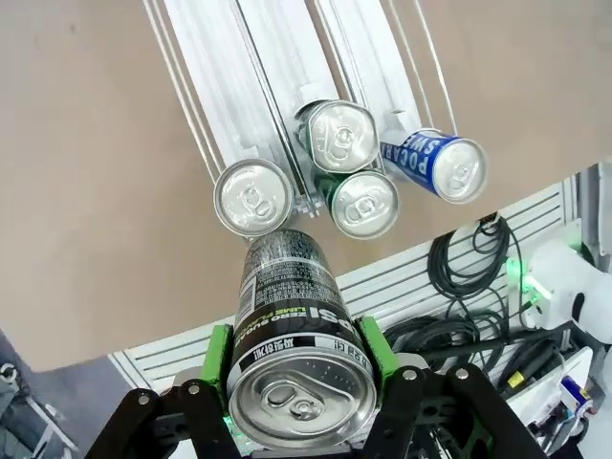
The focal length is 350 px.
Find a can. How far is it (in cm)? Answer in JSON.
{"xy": [302, 392], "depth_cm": 10.6}
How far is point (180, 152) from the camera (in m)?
0.35
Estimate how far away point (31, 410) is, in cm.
153.1
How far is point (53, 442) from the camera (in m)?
1.63
